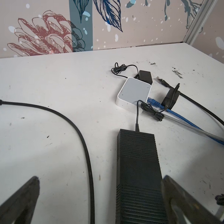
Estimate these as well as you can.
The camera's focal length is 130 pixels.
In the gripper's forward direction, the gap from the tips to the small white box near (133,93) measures 10in.
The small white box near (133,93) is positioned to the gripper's right.
